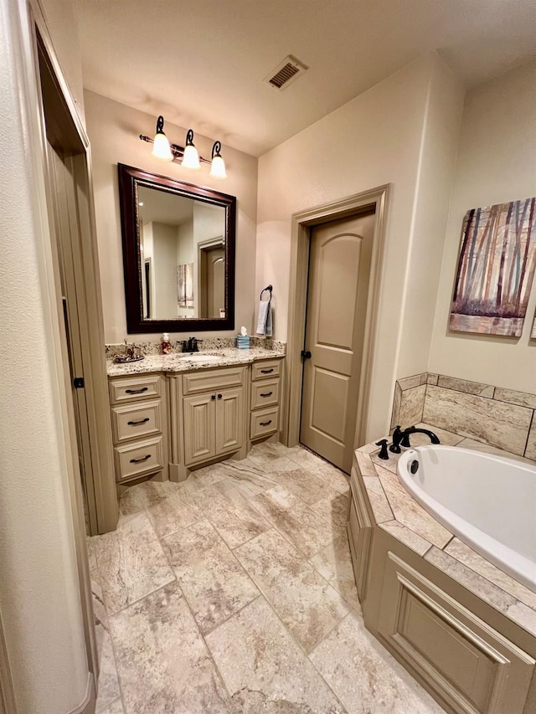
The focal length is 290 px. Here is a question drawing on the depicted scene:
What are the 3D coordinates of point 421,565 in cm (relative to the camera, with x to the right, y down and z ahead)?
(55, 75, 103)

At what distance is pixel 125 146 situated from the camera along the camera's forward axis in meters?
2.07

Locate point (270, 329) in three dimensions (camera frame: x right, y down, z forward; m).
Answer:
(0.02, -0.26, 2.69)

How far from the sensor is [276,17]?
1.38 m

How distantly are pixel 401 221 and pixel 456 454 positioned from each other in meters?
1.44

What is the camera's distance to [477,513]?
1620 millimetres

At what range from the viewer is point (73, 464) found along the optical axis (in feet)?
3.02

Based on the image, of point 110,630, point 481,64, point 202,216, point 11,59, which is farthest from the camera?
point 202,216

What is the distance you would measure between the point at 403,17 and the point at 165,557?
2965 mm

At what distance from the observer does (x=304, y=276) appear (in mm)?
2496

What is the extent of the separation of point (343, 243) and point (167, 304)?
150cm

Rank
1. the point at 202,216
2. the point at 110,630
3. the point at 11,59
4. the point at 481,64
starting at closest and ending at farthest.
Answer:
the point at 11,59
the point at 110,630
the point at 481,64
the point at 202,216

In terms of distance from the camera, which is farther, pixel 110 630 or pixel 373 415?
pixel 373 415

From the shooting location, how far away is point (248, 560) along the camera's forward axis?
5.08 ft

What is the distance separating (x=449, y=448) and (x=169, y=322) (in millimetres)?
2217

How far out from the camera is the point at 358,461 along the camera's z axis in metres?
1.63

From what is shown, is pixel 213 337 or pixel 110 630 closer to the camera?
pixel 110 630

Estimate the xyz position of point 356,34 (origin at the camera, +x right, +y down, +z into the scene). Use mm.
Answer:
(449, -1638, 1450)

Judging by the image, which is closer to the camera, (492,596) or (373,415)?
(492,596)

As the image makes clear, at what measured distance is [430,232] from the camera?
1.80m

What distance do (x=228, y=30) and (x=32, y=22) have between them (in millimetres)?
1205

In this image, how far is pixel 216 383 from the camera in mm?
2221

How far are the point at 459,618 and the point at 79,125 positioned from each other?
238 centimetres
